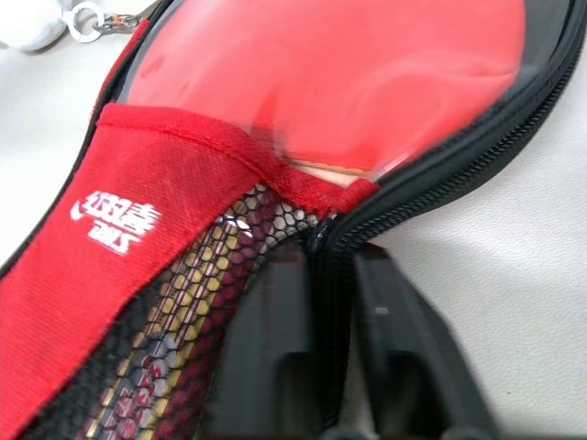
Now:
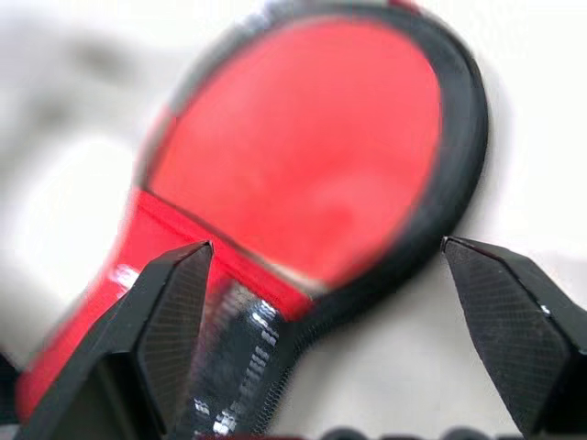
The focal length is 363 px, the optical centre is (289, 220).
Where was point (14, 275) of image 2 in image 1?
out of view
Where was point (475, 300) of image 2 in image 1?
on the gripper
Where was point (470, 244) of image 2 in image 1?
on the gripper
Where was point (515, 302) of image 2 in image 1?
on the gripper
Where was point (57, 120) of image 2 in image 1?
out of view
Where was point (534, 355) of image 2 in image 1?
on the gripper
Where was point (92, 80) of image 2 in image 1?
out of view
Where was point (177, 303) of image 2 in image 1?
on the gripper
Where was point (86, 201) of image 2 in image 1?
out of view
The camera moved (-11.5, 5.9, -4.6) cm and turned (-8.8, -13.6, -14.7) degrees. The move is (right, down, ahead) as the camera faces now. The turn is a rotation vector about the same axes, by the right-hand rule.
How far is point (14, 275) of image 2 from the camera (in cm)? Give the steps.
Same point in image 1: out of view, so can't triangulate
Estimated depth ≈ 22.7 cm
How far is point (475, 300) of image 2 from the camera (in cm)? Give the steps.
Same point in image 1: it moves with the camera, so can't triangulate
Estimated depth ≈ 8.8 cm
